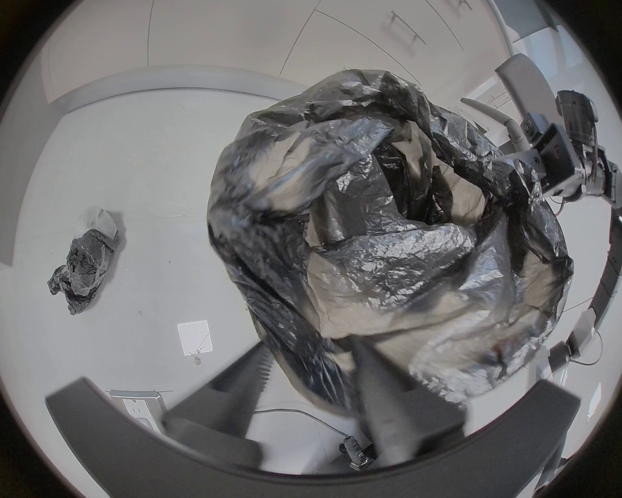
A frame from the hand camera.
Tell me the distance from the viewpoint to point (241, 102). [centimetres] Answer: Around 38.2 centimetres
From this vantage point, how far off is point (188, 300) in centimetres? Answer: Around 24.1 centimetres
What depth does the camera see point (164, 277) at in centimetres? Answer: Around 22.9 centimetres
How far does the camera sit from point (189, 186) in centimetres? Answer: Around 28.0 centimetres
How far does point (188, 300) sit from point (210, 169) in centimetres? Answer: Around 26.9 centimetres
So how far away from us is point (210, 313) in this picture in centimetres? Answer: Around 25.4 centimetres
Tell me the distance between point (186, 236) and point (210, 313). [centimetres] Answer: Around 14.5 centimetres
